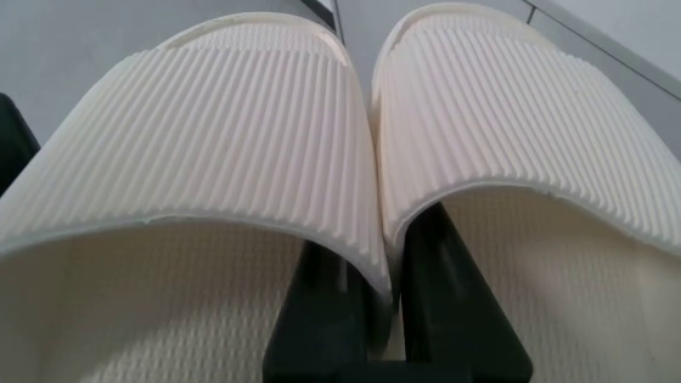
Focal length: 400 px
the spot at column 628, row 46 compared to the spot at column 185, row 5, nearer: spot at column 628, row 46
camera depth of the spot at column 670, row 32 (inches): 10.2
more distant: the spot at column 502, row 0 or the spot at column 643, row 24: spot at column 502, row 0
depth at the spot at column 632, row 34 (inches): 10.3
